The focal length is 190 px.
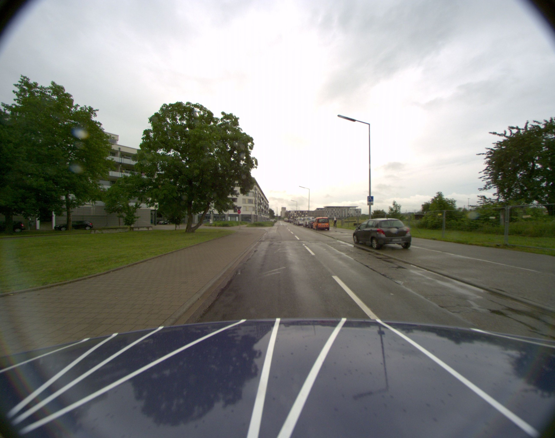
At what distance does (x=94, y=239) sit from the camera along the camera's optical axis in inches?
508

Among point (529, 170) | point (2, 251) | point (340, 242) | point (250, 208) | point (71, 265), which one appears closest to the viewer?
point (71, 265)

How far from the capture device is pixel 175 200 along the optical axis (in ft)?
61.4

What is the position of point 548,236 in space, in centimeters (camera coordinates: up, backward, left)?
(-101, -1273, -1765)

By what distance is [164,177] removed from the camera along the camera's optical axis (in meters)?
18.1

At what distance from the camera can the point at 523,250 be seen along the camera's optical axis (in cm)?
845

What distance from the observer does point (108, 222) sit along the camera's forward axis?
34.9 m

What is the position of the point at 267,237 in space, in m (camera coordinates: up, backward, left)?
(-1.48, -18.23, 1.00)

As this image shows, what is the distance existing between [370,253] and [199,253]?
8.20 meters

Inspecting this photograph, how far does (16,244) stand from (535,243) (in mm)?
28636

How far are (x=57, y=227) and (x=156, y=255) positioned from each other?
3227 cm

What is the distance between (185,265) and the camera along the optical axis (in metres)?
6.84

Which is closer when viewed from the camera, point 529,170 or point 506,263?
point 506,263

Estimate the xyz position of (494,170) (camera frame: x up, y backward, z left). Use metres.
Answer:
(5.73, -22.02, -24.39)

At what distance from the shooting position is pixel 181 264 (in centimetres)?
705

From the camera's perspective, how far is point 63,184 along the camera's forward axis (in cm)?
1672

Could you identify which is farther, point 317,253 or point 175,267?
point 317,253

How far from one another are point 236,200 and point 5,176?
59221mm

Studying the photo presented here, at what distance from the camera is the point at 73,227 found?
23784mm

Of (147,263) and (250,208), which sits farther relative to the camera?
(250,208)

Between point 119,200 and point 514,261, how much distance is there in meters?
21.7

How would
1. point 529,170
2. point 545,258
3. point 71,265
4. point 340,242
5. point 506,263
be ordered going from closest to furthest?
point 71,265, point 506,263, point 545,258, point 340,242, point 529,170

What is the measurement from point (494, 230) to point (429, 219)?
6938mm
